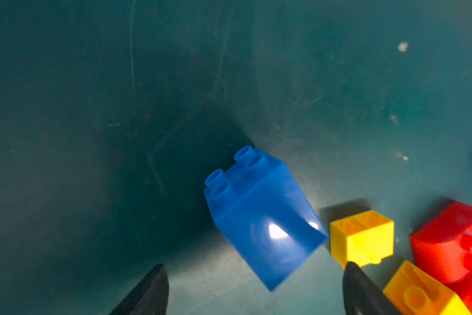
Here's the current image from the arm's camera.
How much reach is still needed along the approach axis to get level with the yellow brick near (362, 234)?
about 2.3 cm
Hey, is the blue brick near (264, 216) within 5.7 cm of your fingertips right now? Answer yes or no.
yes
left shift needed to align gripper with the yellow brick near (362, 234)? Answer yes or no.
no
